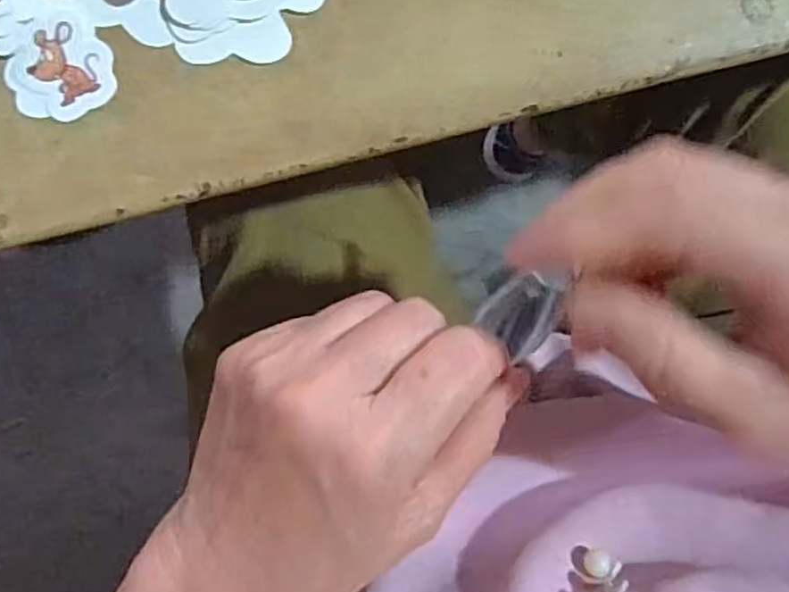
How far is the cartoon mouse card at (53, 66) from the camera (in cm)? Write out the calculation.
Edge pixels: (60, 0), (60, 122)
True span: about 4.8 cm
Span in pixels = 122 - 0 = 122 px
Focal length: about 690 px
Distance = focal length * true span / span in pixels = 690 * 4.8 / 122 = 27.1 cm
